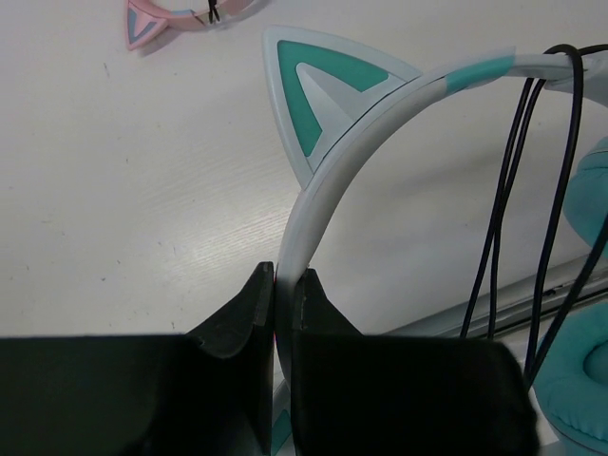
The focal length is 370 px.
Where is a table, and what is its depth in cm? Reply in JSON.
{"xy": [115, 190], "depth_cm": 40.3}
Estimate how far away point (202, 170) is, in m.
0.39
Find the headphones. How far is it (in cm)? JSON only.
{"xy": [309, 195], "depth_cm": 11.9}
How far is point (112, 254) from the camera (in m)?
0.40
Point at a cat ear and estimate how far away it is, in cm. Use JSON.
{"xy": [328, 95], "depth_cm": 11.7}
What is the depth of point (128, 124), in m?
0.40
